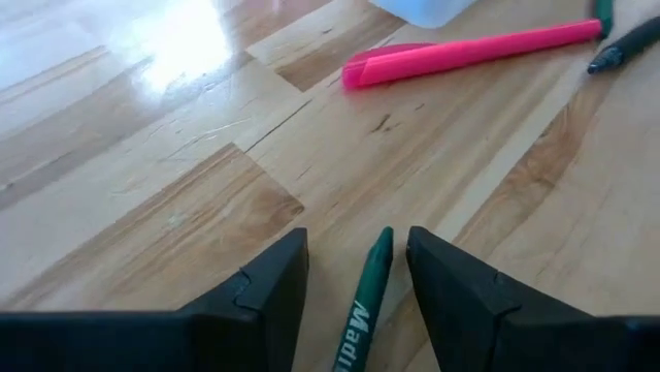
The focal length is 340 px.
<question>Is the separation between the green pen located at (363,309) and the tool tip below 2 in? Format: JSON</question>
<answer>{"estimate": true}</answer>
